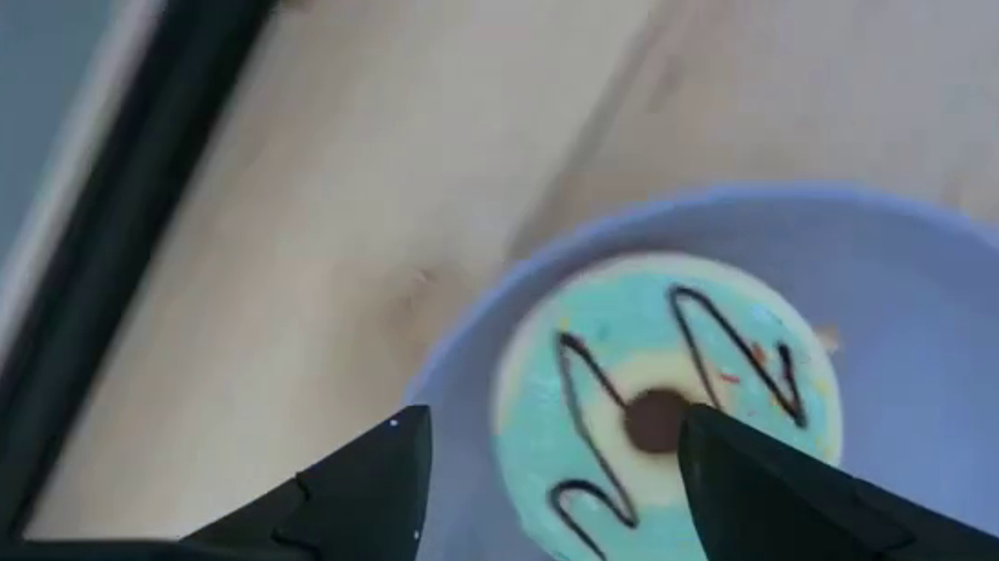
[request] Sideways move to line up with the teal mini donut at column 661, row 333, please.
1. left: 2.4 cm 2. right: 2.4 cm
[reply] 2
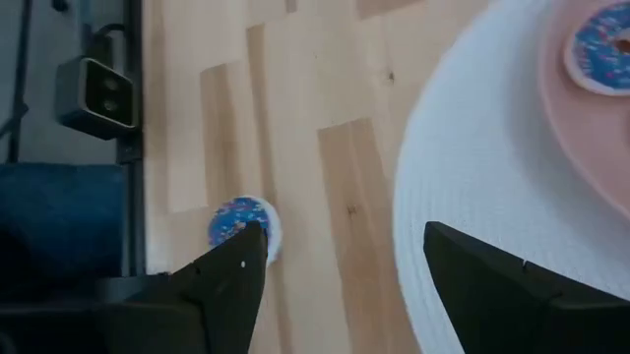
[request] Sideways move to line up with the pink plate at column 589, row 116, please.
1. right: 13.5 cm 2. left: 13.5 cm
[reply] 1
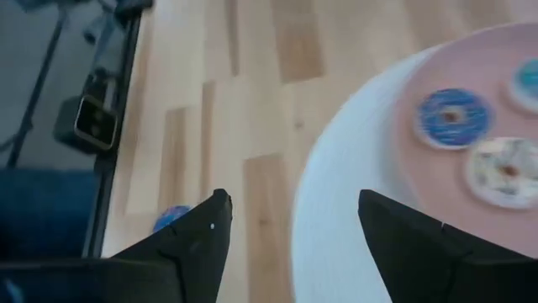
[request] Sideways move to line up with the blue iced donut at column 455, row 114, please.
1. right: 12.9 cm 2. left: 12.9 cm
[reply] 1
